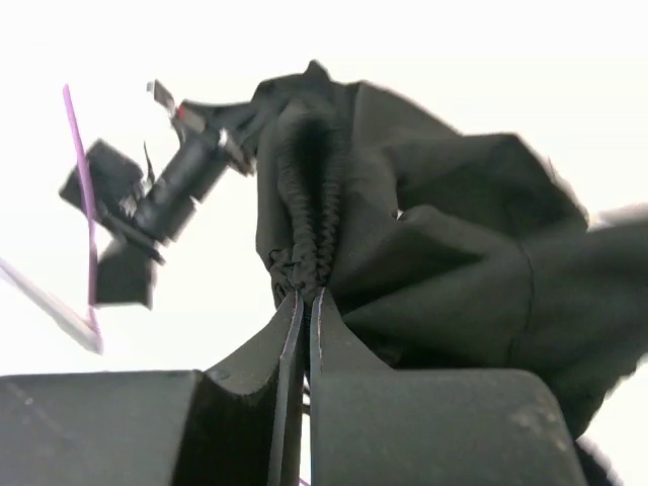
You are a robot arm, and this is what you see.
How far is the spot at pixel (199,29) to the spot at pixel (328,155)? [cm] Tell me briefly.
Straight line: 59.5 centimetres.

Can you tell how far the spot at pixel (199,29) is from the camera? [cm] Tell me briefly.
Approximately 63.8 centimetres.

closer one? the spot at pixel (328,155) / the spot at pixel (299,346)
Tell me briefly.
The spot at pixel (299,346).

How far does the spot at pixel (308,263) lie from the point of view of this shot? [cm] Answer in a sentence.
It's about 13.9 centimetres away.

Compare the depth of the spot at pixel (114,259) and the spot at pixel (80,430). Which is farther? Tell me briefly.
Farther: the spot at pixel (114,259)

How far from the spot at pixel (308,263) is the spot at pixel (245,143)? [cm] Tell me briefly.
Around 29.7 centimetres, point to point.

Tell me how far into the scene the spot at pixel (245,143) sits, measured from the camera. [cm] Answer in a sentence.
It's 40.4 centimetres away.

